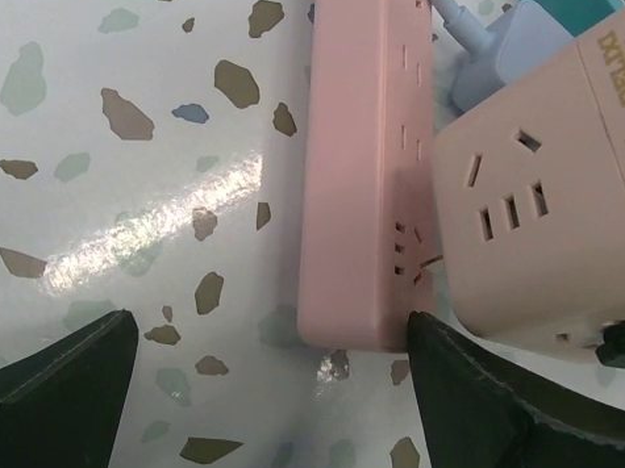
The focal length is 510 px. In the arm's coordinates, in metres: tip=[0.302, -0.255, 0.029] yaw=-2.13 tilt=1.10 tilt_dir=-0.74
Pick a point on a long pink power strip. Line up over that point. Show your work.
Long pink power strip: pixel (370, 246)
Where the gripper would land: (250, 326)
Gap right in the image ~ 0.022 m
Gap up in the image ~ 0.020 m
Image right, in the arm's axes = (cos(yaw), sin(yaw)) = (cos(-2.13), sin(-2.13)) = (-0.531, -0.848)
Image up, in the arm's axes = (-sin(yaw), cos(yaw)) = (0.848, -0.531)
Move = gap right * image right + gap up * image up = 0.022 * (-0.531, -0.848) + 0.020 * (0.848, -0.531) = (0.005, -0.029) m
New position = tip + move = (0.302, -0.255) + (0.005, -0.029) = (0.307, -0.284) m
Length of the move = sqrt(0.005**2 + (-0.029)**2) = 0.029 m
Lined up already (within 0.02 m)? 0.029 >= 0.02, so no
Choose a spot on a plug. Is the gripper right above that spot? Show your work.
Plug: pixel (528, 36)
Where the gripper would land: (250, 326)
Gap right in the image ~ 0.097 m
Gap up in the image ~ 0.108 m
Image right, in the arm's axes = (cos(yaw), sin(yaw)) = (cos(-2.13), sin(-2.13)) = (-0.531, -0.848)
Image up, in the arm's axes = (-sin(yaw), cos(yaw)) = (0.848, -0.531)
Move = gap right * image right + gap up * image up = 0.097 * (-0.531, -0.848) + 0.108 * (0.848, -0.531) = (0.040, -0.140) m
New position = tip + move = (0.302, -0.255) + (0.040, -0.140) = (0.342, -0.395) m
Length of the move = sqrt(0.040**2 + (-0.140)**2) = 0.146 m
Lined up (within 0.02 m)? 0.146 >= 0.02, so no
